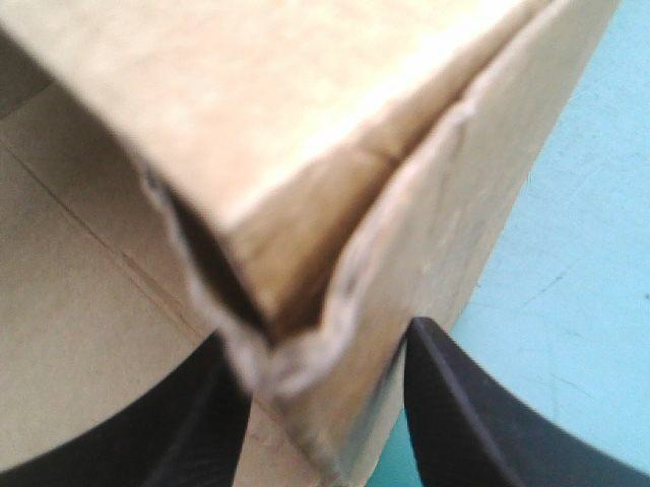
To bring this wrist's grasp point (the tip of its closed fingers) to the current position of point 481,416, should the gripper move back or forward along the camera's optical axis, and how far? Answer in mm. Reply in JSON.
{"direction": "back", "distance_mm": 44}

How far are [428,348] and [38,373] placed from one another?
0.673 ft

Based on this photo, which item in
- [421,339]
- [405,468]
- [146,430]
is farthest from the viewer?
[405,468]

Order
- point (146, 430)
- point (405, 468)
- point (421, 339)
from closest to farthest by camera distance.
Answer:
point (146, 430), point (421, 339), point (405, 468)

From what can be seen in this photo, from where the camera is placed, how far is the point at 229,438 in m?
0.098

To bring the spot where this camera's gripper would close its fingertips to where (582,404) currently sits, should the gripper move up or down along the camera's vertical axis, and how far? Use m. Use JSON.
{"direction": "down", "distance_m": 0.045}

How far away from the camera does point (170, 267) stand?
249 millimetres

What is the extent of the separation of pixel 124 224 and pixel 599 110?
25.7 centimetres

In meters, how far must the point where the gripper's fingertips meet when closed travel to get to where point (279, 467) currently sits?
0.112

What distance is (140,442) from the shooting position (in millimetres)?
68

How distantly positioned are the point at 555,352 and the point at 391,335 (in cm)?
14.5

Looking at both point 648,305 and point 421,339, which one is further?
point 648,305

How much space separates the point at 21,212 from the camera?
0.271 meters

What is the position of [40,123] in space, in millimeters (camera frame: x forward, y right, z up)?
(296, -166, 57)

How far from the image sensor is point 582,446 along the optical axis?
0.071 metres

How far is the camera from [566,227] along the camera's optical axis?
0.801 ft

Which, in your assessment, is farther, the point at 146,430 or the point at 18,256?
the point at 18,256

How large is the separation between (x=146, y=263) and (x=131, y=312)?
0.025m

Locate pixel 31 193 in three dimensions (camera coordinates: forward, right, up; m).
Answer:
(0.275, -0.159, 0.015)

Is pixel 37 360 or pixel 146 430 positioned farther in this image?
pixel 37 360

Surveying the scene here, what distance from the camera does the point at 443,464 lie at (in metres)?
0.090

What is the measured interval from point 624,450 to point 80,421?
8.90 inches

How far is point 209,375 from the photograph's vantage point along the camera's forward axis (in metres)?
0.088

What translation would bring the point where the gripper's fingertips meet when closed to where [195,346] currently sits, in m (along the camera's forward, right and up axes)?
(0.109, -0.060, -0.026)

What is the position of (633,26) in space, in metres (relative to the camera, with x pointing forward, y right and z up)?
(0.289, 0.177, 0.111)

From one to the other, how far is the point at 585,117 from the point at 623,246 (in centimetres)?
7.3

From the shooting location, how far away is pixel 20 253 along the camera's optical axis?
26.1 centimetres
